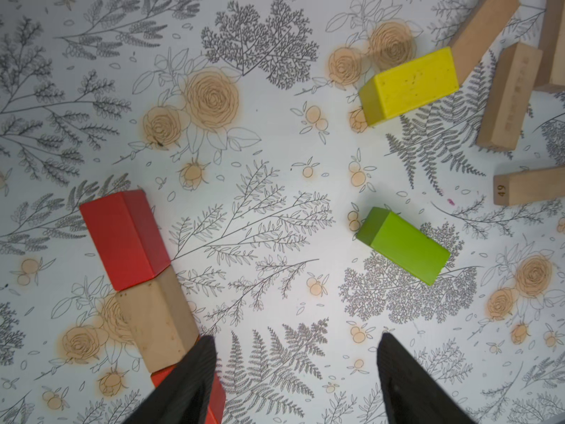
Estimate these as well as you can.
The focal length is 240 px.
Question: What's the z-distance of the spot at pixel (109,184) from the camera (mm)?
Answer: 185 millimetres

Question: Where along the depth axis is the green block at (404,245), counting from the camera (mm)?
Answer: 174 millimetres

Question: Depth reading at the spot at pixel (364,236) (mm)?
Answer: 186 millimetres

